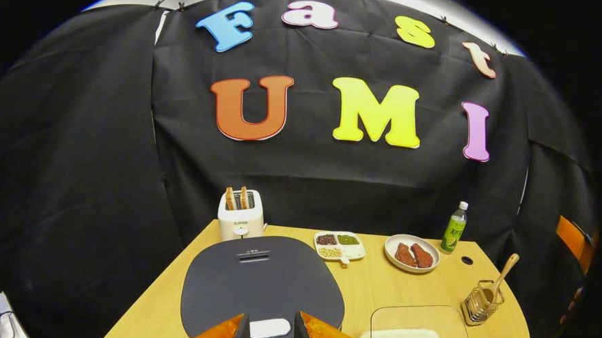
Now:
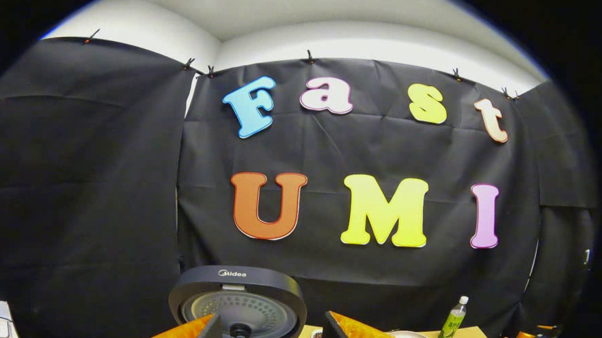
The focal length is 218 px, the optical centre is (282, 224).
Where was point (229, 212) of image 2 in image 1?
[212, 119]
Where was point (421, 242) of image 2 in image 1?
[415, 144]
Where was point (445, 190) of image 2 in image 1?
[436, 101]
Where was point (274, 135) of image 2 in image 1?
[255, 46]
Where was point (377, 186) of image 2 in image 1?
[367, 88]
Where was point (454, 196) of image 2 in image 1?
[444, 107]
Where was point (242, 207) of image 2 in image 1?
[225, 111]
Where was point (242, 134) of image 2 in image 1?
[220, 49]
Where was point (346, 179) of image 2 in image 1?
[335, 81]
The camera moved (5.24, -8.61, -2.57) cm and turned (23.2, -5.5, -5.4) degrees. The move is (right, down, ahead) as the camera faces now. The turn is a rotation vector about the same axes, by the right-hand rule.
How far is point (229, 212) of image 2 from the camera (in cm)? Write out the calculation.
In image 1: (212, 119)
Lens distortion: too large to triangulate
Estimated depth ≈ 86.4 cm
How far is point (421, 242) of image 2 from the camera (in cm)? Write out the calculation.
In image 1: (415, 144)
Lens distortion: too large to triangulate
Estimated depth ≈ 71.4 cm
